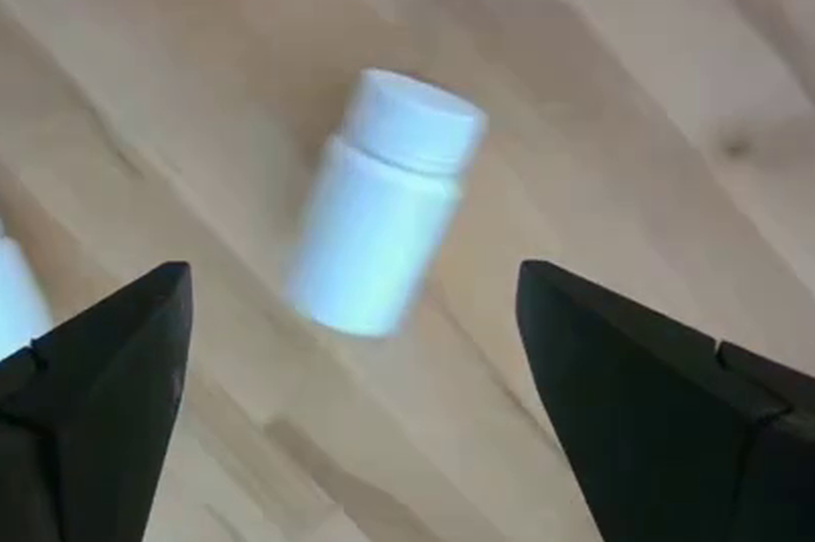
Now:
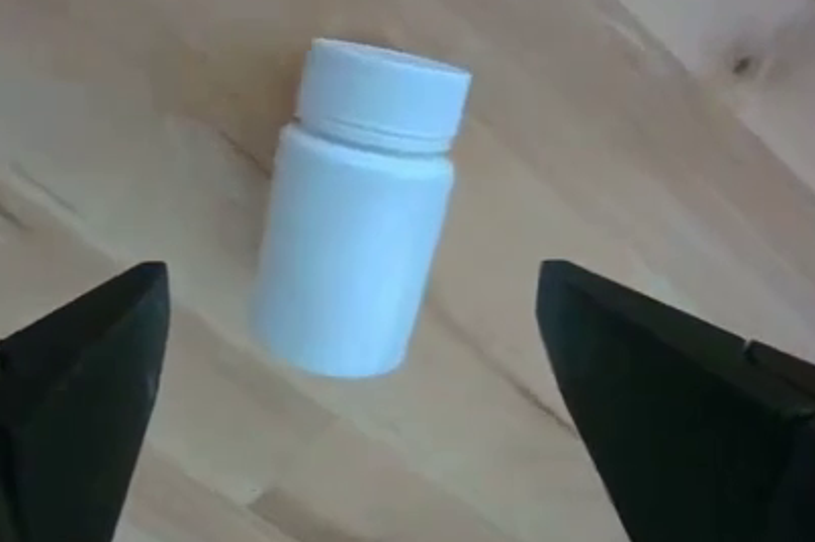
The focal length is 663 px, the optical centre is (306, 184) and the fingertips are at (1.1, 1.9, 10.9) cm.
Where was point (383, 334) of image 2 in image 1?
[381, 306]
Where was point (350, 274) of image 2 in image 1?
[361, 255]
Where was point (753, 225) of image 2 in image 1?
[727, 285]
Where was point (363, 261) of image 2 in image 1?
[372, 247]
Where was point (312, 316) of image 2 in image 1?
[328, 281]
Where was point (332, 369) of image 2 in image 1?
[343, 326]
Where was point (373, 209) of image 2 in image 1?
[386, 210]
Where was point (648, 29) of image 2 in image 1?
[656, 104]
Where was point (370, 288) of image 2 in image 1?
[375, 269]
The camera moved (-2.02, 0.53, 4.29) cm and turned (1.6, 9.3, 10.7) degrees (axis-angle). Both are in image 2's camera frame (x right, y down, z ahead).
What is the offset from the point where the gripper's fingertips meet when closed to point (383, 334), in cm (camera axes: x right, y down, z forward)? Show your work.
Same point in image 1: (381, 306)
Lens distortion: small
Without the rotation = (381, 306) rotated by (-1.6, -9.3, -10.7) degrees = (297, 318)
Disparity in x = 297 - 383 = -86 px
Pixels from centre = 297 - 306 = -9 px
Depth = (focal length * move right - pixels from centre * move ahead) / disparity = (663 * (-2.02) - (-9) * 4.29) / (-86) = (-1339.26 - (-38.61)) / (-86) = -1300.65 / (-86) = 15.1 cm
Right of the camera = (x - centre x) * depth / focal length = (383 - 306) * 15.1 / 663 = 1.8 cm
Down from the camera = (y - centre y) * depth / focal length = (334 - 184) * 15.1 / 663 = 3.4 cm
From the fingertips = (right, down, depth) - fingertips = (1.8, 3.4, 15.1) - (1.1, 1.9, 10.9) = (0.7, 1.5, 4.2) cm
Would closing now pinch that exact spot? no
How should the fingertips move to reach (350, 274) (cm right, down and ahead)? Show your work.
Same point in image 1: (361, 255)
Lens distortion: small
Without the rotation = (361, 255) rotated by (-1.6, -9.3, -10.7) degrees = (268, 272)
Disparity in x = 268 - 350 = -82 px
Pixels from centre = 268 - 306 = -38 px
Depth = (focal length * move right - pixels from centre * move ahead) / disparity = (663 * (-2.02) - (-38) * 4.29) / (-82) = (-1339.26 - (-163.02)) / (-82) = -1176.24 / (-82) = 14.3 cm
Right of the camera = (x - centre x) * depth / focal length = (350 - 306) * 14.3 / 663 = 0.9 cm
Down from the camera = (y - centre y) * depth / focal length = (274 - 184) * 14.3 / 663 = 1.9 cm
From the fingertips = (right, down, depth) - fingertips = (0.9, 1.9, 14.3) - (1.1, 1.9, 10.9) = (-0.2, 0.0, 3.4) cm
Would closing now pinch that exact spot? no
